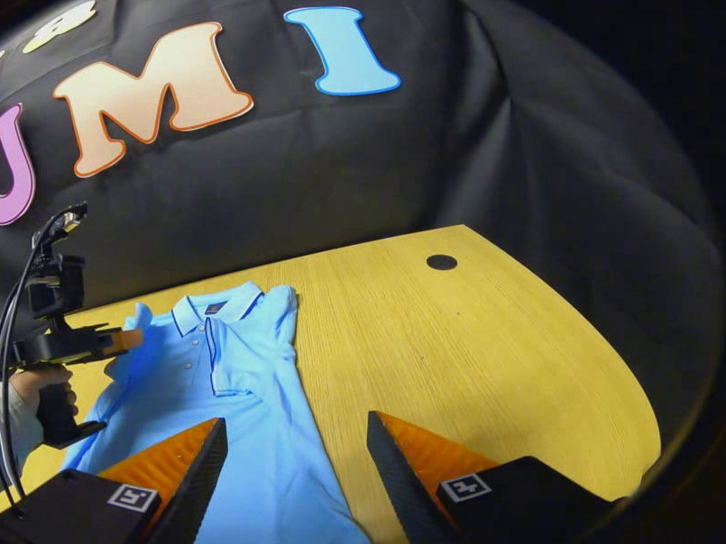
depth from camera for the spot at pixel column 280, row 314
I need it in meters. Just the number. 0.385
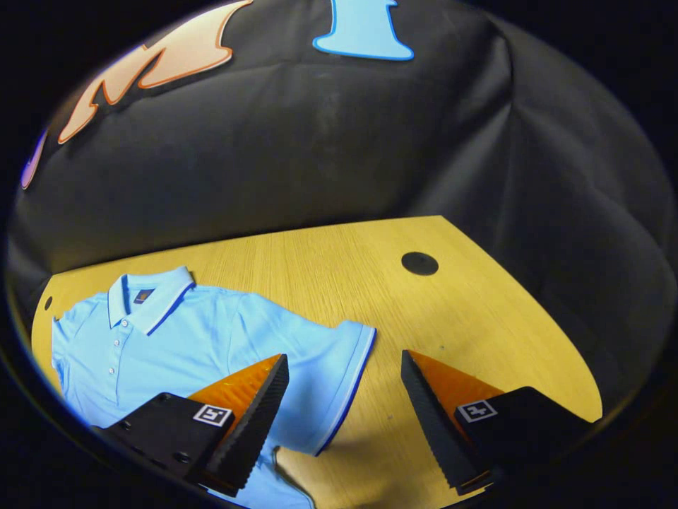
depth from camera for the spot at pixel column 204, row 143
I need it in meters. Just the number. 0.234
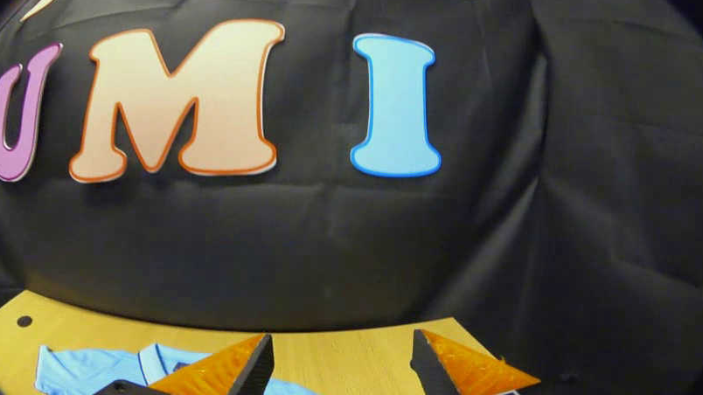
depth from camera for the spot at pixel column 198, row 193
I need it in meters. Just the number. 0.370
